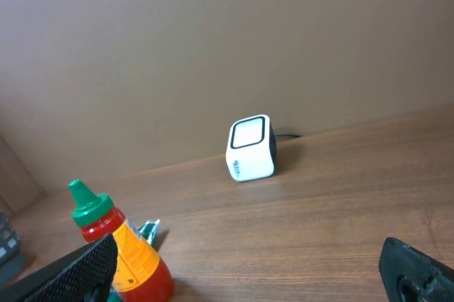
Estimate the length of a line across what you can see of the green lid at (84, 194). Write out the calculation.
Physical size ≈ 4.6 cm
Edge pixels: (77, 180), (97, 219)
Size in pixels = √((97 - 77)² + (219 - 180)²) = 44 px
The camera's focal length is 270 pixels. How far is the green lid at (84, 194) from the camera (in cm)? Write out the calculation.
Distance from the camera = focal length × physical size / size in pixels = 270 × 4.6 / 44 = 28.2 cm
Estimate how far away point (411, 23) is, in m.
0.479
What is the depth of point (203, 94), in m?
0.641
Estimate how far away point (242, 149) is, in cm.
52.0
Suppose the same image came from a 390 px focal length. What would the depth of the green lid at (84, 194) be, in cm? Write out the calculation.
Distance from the camera = focal length × physical size / size in pixels = 390 × 4.6 / 44 = 40.8 cm
